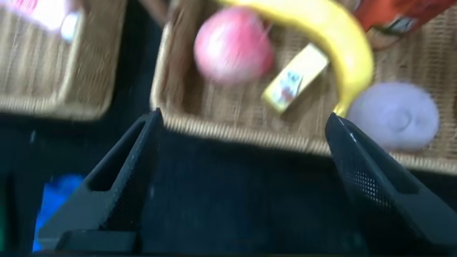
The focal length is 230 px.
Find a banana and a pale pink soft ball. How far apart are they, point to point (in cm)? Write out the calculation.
Banana: at (321, 17), depth ≈ 20.6 cm
Pale pink soft ball: at (233, 53), depth ≈ 19.4 cm
Offset across the image ≈ 8.7 cm
Depth offset = 20.6 - 19.4 = 1.2 cm
Straight-line distance = √(offset across the image² + depth offset²) = √(8.7² + 1.2²) = 8.8 cm
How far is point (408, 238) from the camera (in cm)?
6.9
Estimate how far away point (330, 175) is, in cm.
24.4
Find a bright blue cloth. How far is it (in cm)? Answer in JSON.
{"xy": [59, 189], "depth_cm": 23.8}
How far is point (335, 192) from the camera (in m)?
0.242
